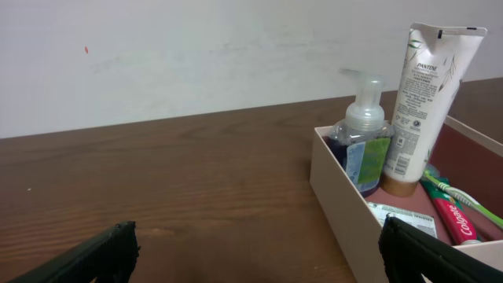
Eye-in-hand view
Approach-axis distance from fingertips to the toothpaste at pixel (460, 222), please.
5.5 inches
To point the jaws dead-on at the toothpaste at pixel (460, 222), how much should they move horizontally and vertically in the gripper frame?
right: 9.0 inches, down: 5.1 inches
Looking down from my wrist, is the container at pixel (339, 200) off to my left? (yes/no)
no
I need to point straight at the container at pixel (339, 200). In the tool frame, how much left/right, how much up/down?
right: 3.6 inches, down: 4.0 inches
